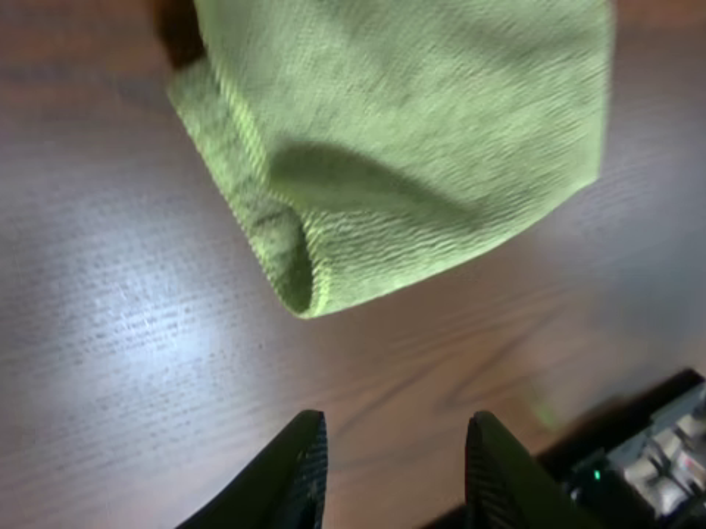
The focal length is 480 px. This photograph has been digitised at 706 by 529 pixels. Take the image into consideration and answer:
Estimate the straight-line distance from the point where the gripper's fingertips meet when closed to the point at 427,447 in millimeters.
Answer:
273

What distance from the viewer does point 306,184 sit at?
5.77 inches

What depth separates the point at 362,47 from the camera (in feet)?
0.463

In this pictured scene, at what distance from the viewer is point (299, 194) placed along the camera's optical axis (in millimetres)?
145

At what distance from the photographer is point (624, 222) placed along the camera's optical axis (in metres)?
0.313

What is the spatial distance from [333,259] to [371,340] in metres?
0.124

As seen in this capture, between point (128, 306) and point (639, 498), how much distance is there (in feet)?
1.498

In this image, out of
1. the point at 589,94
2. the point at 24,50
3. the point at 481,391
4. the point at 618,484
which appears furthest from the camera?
the point at 618,484

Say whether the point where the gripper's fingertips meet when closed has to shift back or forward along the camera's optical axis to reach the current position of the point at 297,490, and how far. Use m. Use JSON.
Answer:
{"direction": "back", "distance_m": 0.020}

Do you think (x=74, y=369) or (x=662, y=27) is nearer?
(x=74, y=369)

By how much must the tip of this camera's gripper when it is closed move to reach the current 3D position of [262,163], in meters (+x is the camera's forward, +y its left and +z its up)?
(0.050, 0.034, 0.064)

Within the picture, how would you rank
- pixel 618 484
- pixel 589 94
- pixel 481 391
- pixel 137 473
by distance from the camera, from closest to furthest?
1. pixel 589 94
2. pixel 137 473
3. pixel 481 391
4. pixel 618 484

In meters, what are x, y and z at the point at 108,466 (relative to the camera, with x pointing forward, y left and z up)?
(0.226, 0.111, -0.093)

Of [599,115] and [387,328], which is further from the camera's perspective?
[387,328]

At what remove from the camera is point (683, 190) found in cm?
32.6

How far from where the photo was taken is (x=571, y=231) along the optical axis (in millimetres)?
292

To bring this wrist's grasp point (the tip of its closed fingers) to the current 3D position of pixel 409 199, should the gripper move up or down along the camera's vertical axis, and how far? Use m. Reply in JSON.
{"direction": "up", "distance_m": 0.056}

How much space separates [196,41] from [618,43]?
0.667 feet

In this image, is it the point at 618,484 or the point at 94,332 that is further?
the point at 618,484

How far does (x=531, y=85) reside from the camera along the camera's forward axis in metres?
0.167

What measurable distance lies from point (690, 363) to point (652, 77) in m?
0.414

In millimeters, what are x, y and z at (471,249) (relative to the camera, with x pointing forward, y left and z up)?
(175, -44, 6)

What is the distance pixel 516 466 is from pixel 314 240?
0.091m

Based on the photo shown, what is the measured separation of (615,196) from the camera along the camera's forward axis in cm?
29.4

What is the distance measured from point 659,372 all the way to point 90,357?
0.530m

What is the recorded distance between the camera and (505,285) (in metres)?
0.289

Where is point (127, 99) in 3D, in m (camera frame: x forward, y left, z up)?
(0.156, 0.071, 0.052)
